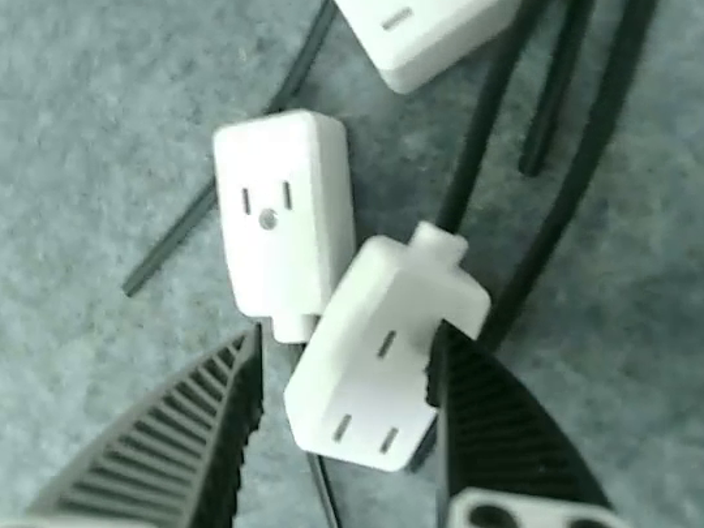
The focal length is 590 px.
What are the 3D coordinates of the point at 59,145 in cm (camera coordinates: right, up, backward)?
(-8.7, 3.5, -17.0)

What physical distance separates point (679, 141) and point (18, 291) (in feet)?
0.60

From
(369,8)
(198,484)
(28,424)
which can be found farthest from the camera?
(28,424)

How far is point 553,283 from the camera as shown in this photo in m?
0.14

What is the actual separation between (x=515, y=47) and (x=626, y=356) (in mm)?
73

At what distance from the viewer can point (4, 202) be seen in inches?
7.01

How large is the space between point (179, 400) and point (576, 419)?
3.71 inches

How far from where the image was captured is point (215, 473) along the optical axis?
0.09m

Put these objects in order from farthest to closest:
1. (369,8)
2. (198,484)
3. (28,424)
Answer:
(28,424), (369,8), (198,484)

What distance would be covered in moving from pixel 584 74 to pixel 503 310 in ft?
0.18

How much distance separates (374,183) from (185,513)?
92 mm

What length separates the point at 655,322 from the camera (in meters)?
0.14

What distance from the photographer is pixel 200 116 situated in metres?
0.16

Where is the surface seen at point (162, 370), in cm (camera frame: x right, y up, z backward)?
(-5.5, -3.1, -17.1)

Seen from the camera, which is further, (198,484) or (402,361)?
(402,361)

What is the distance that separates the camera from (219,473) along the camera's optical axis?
9.1 centimetres

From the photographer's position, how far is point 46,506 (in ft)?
0.26

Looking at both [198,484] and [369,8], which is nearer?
[198,484]

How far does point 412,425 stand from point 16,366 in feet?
0.42

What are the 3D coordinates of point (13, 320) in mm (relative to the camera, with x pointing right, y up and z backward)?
(-107, -18, -183)

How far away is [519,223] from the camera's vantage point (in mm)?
140

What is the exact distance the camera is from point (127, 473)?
84 mm

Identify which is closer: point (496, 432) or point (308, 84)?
point (496, 432)
